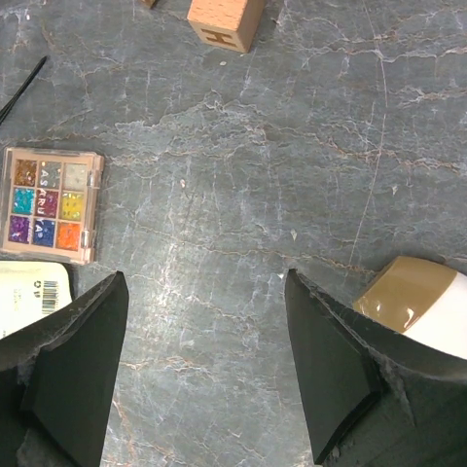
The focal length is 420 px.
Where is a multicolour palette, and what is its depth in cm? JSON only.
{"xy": [50, 177], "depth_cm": 27.6}
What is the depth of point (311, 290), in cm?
12.1
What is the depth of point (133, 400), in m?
0.264
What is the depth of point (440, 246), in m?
0.214
